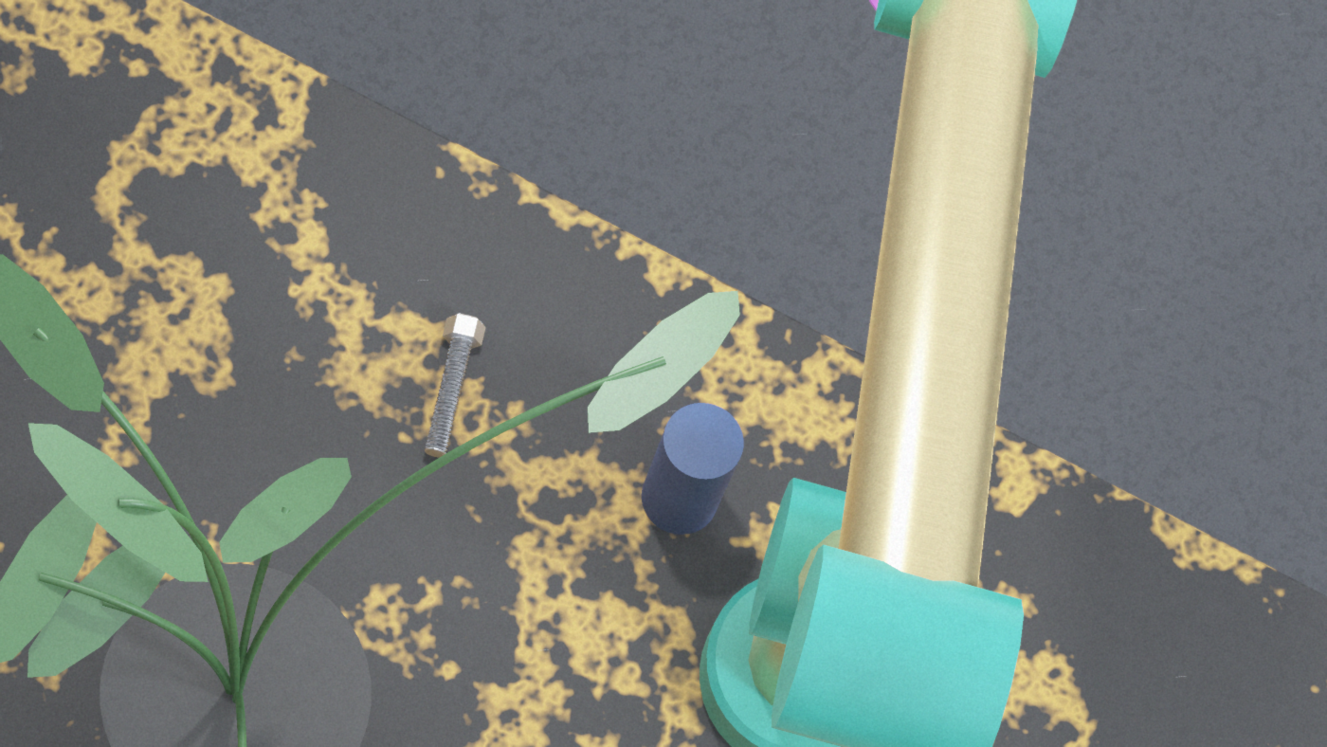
The nearer to the camera, of pixel 983,683 and the cylinder at 692,468, is pixel 983,683.
Taking depth into account, pixel 1191,439 and the bolt at 461,345 are 1.09m apart.
The distance separating pixel 717,484 and the cylinder at 692,468 is roughly 0.02m.
In this image, the depth of the bolt at 461,345 is roughly 1.89m.
The 3D distance between pixel 260,465 and pixel 959,227 comes to 0.48m.
From where the picture was taken, pixel 663,356 is about 1.49m away.
